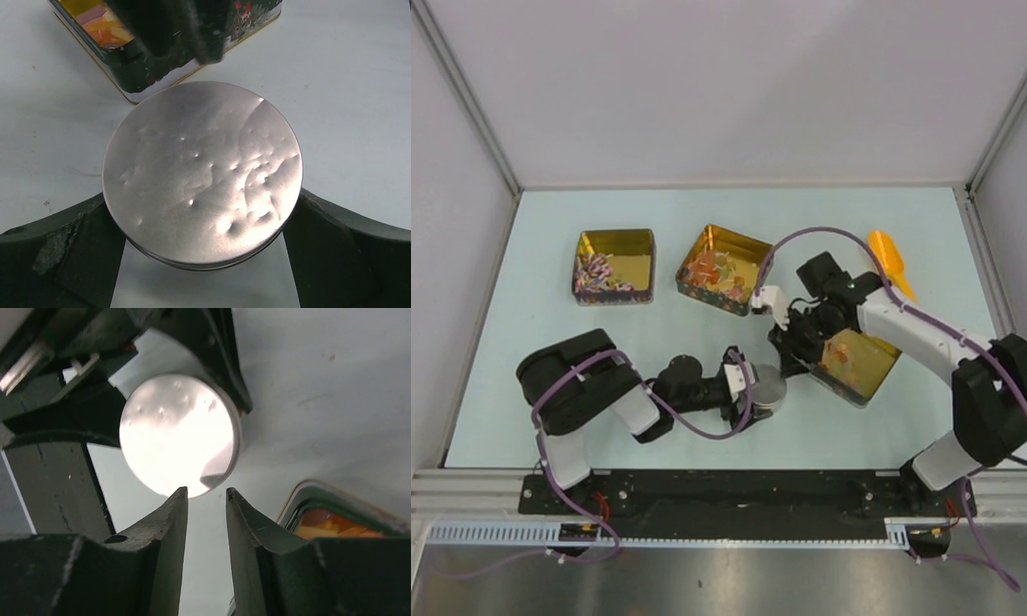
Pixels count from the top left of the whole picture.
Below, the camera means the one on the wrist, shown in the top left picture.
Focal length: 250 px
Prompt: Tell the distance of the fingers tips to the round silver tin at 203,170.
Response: 0.053 metres

